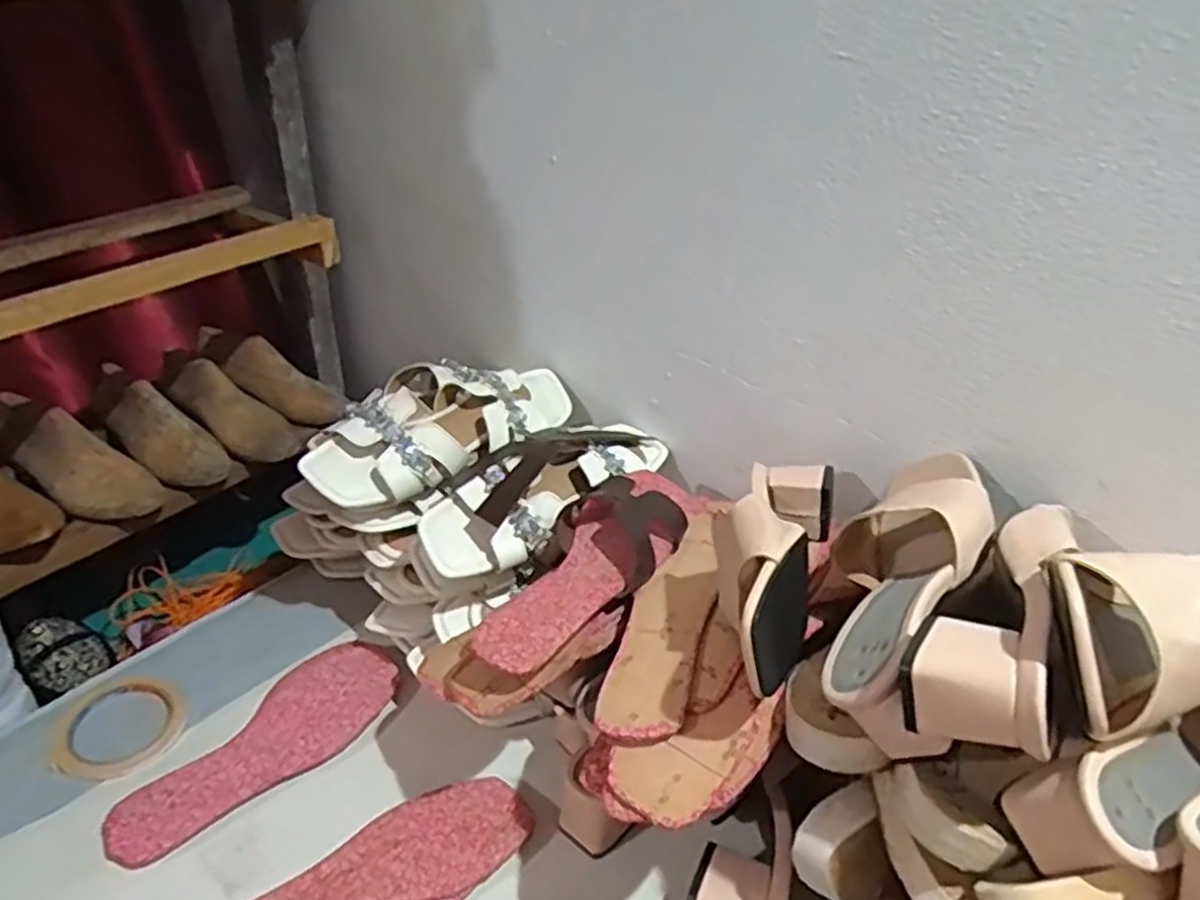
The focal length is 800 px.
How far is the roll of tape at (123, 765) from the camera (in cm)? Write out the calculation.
Edge pixels: (52, 766), (178, 692)
True size: about 12.5 cm
Size in the image = sqrt((178 - 52)^2 + (766 - 692)^2) = 146 px
Distance = focal length * true size / size in the image = 800 * 12.5 / 146 = 68.5 cm
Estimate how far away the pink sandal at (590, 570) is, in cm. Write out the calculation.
Edge pixels: (666, 479), (505, 672)
True size: about 19.2 cm
Size in the image = sqrt((666 - 505)^2 + (672 - 479)^2) = 251 px
Distance = focal length * true size / size in the image = 800 * 19.2 / 251 = 61.2 cm
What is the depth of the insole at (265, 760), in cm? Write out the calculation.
Edge pixels: (113, 863), (390, 651)
True size: about 28.7 cm
Size in the image = sqrt((390 - 113)^2 + (863 - 651)^2) = 349 px
Distance = focal length * true size / size in the image = 800 * 28.7 / 349 = 65.8 cm
